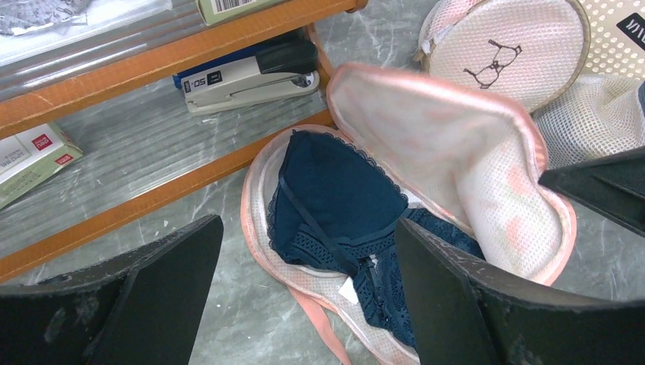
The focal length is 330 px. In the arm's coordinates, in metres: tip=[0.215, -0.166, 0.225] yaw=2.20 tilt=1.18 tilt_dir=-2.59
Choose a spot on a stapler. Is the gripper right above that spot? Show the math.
Stapler: pixel (243, 72)
Where the gripper would land: (284, 252)
Error right in the picture ≈ -0.050 m
Error up in the picture ≈ 0.179 m
Picture right, in the arm's axes = (cos(yaw), sin(yaw)) = (cos(2.20), sin(2.20)) = (-0.589, 0.808)
Picture up, in the arm's axes = (-sin(yaw), cos(yaw)) = (-0.808, -0.589)
Move = error right · picture right + error up · picture up = -0.050 · (-0.589, 0.808) + 0.179 · (-0.808, -0.589) = (-0.115, -0.146) m
Goal = tip + move = (0.215, -0.166) + (-0.115, -0.146) = (0.100, -0.312) m
Distance to move = √((-0.115)² + (-0.146)²) = 0.186 m
Lined up (within 0.02 m)? 0.186 ≥ 0.02, so no
